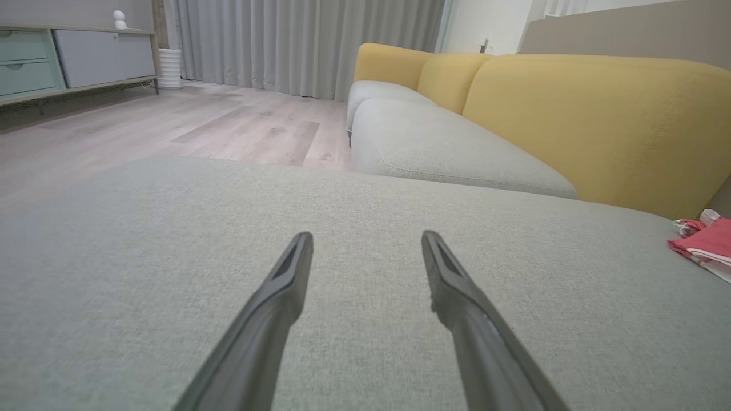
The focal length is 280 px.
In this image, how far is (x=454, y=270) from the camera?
0.087 metres

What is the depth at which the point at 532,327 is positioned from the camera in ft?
0.711

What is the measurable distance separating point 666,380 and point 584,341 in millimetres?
62

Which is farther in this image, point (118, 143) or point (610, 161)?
point (118, 143)

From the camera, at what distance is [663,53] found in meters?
0.835

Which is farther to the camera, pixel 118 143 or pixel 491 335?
pixel 118 143

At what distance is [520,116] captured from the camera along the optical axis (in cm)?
106.9

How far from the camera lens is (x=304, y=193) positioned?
14.08 inches

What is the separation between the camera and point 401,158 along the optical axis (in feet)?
2.204

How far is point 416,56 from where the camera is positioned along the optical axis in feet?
8.451

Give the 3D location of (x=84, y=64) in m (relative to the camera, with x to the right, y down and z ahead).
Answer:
(-1.730, -0.956, 1.617)

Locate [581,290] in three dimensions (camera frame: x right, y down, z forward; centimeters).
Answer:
(20.4, 6.8, 25.8)

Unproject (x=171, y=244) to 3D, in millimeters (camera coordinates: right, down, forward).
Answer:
(-170, 23, 242)

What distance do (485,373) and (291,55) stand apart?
3817 mm

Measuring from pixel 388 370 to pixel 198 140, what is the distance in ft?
5.758

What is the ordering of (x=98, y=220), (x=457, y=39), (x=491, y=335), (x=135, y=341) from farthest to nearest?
(x=457, y=39) → (x=98, y=220) → (x=135, y=341) → (x=491, y=335)

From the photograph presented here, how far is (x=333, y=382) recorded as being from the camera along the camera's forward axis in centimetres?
16.7

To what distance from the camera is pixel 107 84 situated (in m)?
1.829

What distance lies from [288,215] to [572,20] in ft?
5.495

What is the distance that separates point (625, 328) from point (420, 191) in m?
0.268

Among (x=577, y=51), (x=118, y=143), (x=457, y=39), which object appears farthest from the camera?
(x=457, y=39)

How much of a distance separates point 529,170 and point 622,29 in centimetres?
83.5

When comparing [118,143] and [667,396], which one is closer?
[667,396]
